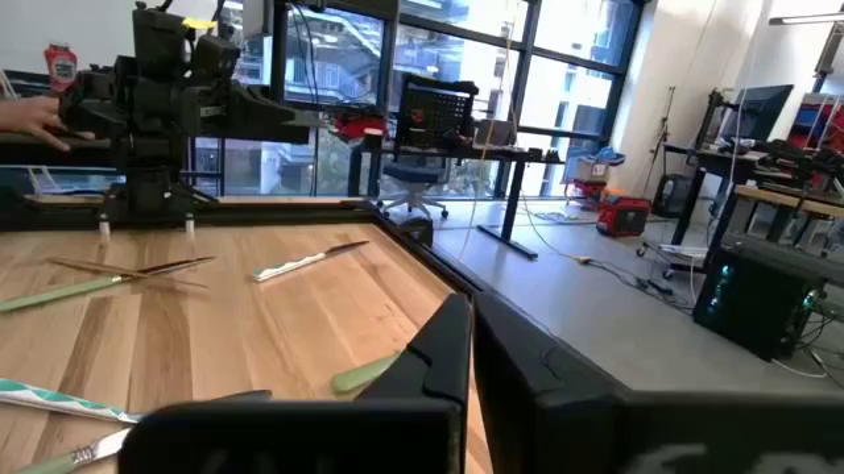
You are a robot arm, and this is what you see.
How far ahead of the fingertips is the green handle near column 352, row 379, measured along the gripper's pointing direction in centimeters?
Approx. 20.7 cm.

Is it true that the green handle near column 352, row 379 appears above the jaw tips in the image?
No.

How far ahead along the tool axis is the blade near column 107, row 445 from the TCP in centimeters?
The blade near column 107, row 445: 11.6 cm.

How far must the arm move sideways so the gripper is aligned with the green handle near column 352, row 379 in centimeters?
Around 7.8 cm left.

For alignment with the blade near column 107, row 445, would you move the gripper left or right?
Pretty sure it's left.

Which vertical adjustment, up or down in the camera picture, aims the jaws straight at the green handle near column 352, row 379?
It has to go down to point at the green handle near column 352, row 379.

